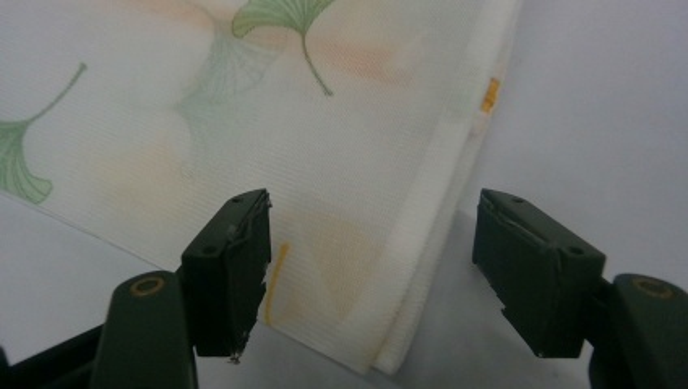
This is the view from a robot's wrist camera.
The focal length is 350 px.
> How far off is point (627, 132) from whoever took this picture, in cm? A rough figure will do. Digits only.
12
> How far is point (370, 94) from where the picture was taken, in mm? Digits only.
128
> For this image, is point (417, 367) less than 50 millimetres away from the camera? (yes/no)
no
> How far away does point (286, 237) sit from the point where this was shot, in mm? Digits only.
118
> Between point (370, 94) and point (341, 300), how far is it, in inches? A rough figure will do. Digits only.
3
